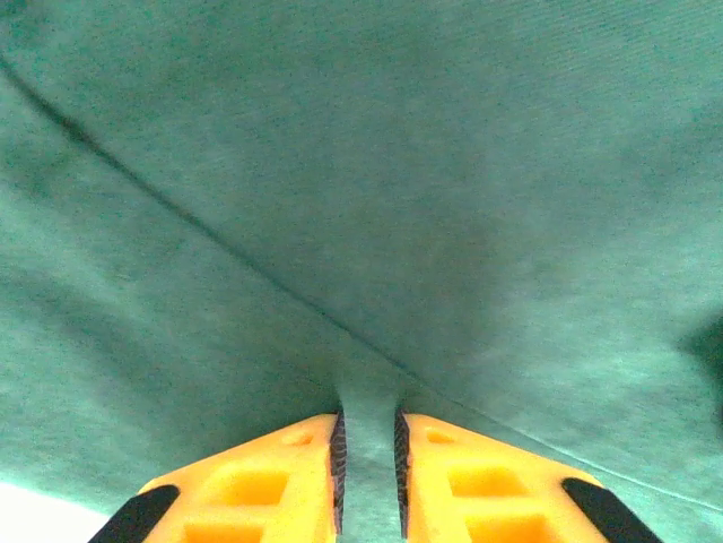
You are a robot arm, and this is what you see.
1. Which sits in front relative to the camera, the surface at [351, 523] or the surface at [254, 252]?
The surface at [254, 252].
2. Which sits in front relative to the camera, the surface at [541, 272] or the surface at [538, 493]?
The surface at [538, 493].
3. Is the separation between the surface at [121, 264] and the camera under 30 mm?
No.
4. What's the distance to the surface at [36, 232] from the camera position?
~78 mm.
